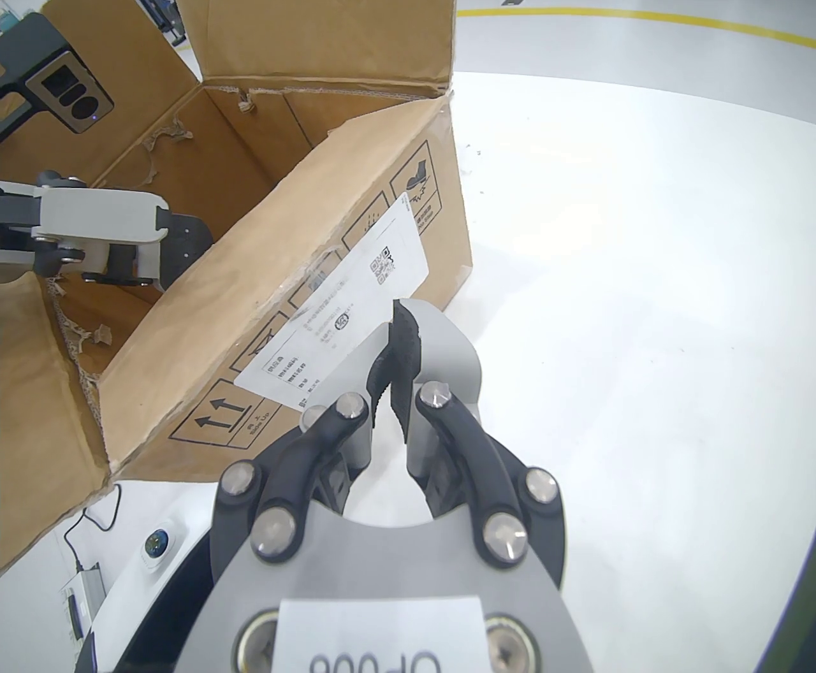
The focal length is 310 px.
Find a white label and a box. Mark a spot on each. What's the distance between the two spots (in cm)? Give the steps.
White label: pixel (386, 265), depth ~ 17.8 cm
Box: pixel (270, 146), depth ~ 29.9 cm
Gap in the image plane ~ 18.8 cm
Depth gap = 29.9 - 17.8 = 12.1 cm
Straight-line distance = sqrt(gap in the image plane**2 + depth gap**2) = sqrt(18.8**2 + 12.1**2) = 22.4 cm
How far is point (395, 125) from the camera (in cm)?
16.1
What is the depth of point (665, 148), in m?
0.276
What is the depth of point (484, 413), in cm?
23.5
